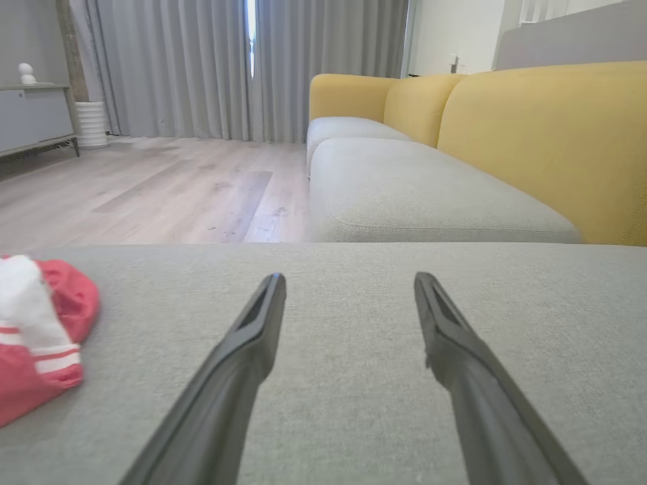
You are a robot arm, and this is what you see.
I'd like the distance from the camera to point (32, 290).
=> around 23 centimeters
Tell me the distance from the camera to point (228, 169).
=> around 238 centimeters
whats closer to the camera point (295, 303) or point (464, 122)
=> point (295, 303)
Say which is more distant from the camera: point (230, 155) or point (366, 72).
=> point (366, 72)
Point (228, 169) is how far from point (230, 155)?
=> around 50 centimeters
How far apart, point to point, are point (464, 122) and point (32, 290)?
=> around 145 centimeters
